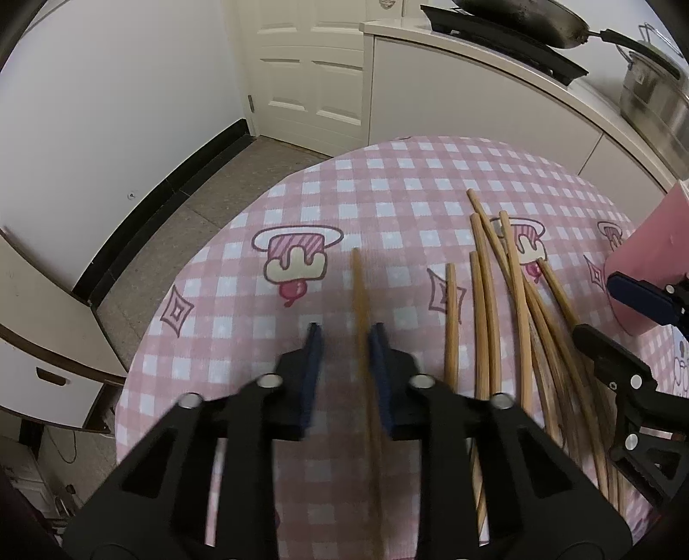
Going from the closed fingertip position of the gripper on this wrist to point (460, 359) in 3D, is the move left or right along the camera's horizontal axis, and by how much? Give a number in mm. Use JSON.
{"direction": "right", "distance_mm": 58}

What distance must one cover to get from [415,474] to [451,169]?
0.669 ft

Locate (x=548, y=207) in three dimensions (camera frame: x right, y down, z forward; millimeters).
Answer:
(168, -49, 172)

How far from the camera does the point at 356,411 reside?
0.355 ft

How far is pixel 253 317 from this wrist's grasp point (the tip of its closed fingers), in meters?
0.049

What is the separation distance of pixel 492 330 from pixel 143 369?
19.6cm

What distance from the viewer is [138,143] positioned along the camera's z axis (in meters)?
0.844

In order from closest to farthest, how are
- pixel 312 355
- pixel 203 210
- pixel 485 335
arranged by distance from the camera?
pixel 312 355, pixel 485 335, pixel 203 210

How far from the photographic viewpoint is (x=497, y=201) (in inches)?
6.80

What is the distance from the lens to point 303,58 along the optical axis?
0.857 meters

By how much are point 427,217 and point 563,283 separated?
109 mm

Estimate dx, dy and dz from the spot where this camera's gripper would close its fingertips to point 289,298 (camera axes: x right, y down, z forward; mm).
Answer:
(-30, -18, 6)

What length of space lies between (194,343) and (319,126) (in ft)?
4.097

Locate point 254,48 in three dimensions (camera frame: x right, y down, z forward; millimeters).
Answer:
(-435, -1024, 885)

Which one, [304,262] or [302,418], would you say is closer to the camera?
[302,418]

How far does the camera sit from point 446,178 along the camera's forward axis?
0.602ft

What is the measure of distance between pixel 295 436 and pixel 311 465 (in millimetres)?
50

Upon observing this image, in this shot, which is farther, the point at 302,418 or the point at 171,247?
the point at 171,247

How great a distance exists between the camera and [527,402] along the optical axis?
3.93 inches

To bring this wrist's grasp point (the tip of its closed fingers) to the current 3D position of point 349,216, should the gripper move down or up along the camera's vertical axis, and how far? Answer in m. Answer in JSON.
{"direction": "up", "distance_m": 0.066}

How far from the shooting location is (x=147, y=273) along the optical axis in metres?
0.945

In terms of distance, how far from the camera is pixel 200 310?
5.20 inches

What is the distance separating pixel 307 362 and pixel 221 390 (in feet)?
0.190

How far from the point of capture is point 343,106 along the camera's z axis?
0.989 meters

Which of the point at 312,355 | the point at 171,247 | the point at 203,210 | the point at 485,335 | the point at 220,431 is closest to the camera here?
the point at 220,431

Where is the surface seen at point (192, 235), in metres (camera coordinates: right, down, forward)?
(-0.681, -0.133, 1.035)

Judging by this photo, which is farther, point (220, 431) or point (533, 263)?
point (533, 263)
